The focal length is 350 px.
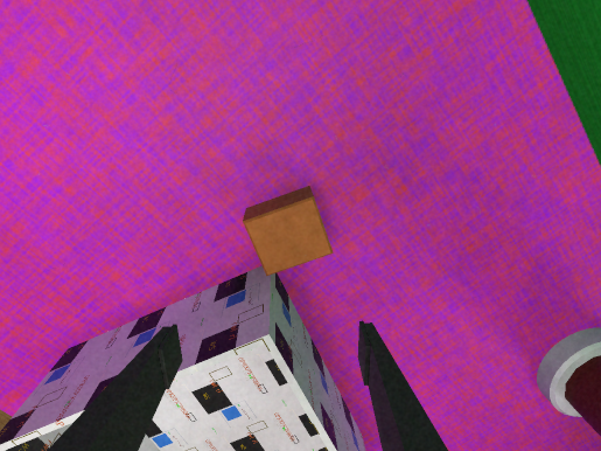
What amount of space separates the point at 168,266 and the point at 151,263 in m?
0.013

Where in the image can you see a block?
(287,230)

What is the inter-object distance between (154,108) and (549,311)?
0.355 m

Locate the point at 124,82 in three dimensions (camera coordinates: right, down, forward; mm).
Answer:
(-110, -89, 222)

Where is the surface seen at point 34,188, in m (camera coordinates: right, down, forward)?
(-0.180, -0.024, 0.241)

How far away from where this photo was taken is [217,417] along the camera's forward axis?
31.8 centimetres

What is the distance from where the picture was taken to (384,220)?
10.45 inches

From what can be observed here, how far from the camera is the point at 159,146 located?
23.7 cm

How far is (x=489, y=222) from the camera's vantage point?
272 mm

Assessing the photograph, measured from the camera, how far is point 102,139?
9.16 inches

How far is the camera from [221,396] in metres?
0.309

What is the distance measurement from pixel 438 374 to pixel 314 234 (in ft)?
0.653

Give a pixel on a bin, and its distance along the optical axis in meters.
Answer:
(216,411), 0.315 meters

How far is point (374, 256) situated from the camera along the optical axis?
0.275m

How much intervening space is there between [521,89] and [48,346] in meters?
0.403

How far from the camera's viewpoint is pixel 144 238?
25.8cm
